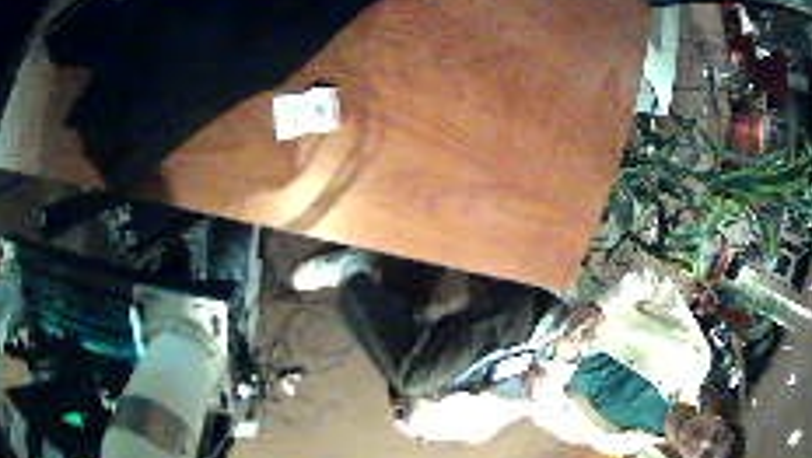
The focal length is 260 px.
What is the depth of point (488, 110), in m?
0.243
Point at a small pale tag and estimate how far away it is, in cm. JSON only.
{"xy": [313, 113], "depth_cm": 18.0}
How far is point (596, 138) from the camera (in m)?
0.319
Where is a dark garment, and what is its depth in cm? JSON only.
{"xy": [421, 358], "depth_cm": 62.4}
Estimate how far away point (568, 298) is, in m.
0.702
